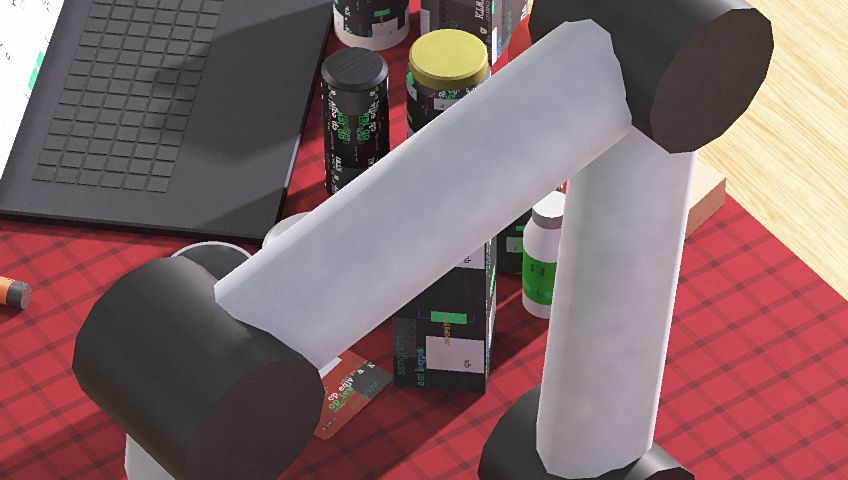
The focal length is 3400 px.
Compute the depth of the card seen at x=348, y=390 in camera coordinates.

2.62 m

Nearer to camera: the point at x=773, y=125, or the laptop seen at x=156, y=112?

the laptop seen at x=156, y=112

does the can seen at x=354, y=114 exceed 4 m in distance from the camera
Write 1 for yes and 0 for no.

0

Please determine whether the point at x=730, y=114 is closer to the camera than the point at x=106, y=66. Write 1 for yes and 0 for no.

1

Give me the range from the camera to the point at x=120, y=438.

2.59 m

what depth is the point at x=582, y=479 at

2.35 m

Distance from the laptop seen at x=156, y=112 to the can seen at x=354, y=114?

0.22 m

